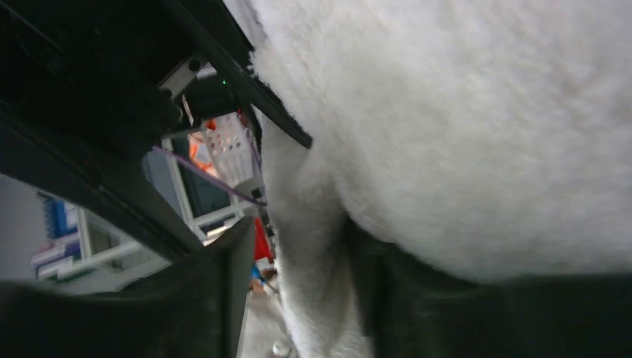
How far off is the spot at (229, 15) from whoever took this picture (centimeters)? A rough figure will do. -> 11 cm or so.
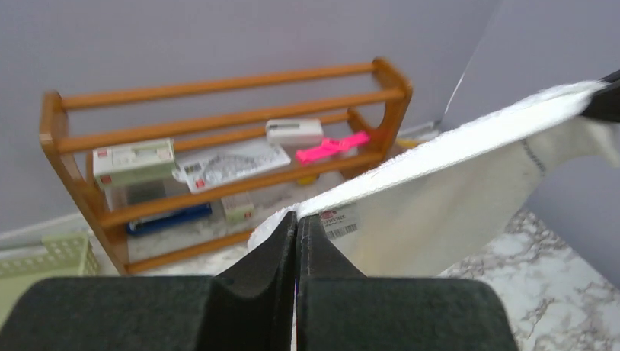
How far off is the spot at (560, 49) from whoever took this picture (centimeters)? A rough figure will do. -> 69 cm or so.
